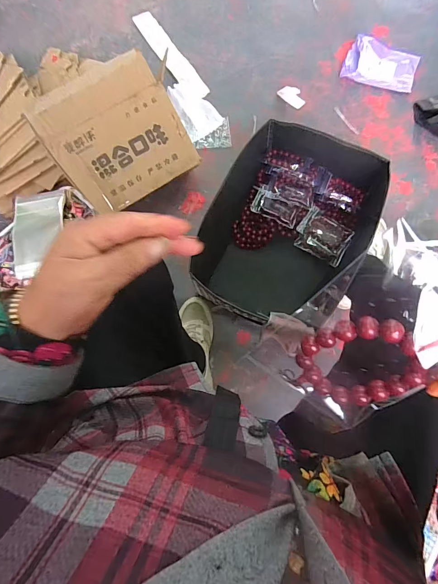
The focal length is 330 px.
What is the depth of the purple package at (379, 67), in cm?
97.1
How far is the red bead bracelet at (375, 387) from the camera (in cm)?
24.3
